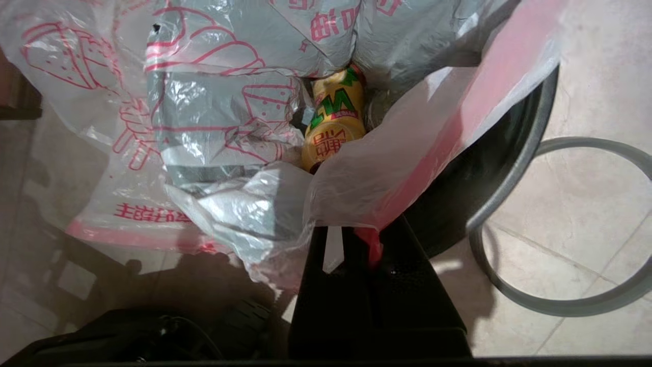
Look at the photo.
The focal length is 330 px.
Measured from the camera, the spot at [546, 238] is 465 mm away.
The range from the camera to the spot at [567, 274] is 470 mm.
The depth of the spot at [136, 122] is 473 mm.
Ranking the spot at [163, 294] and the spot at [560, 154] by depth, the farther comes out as the spot at [163, 294].
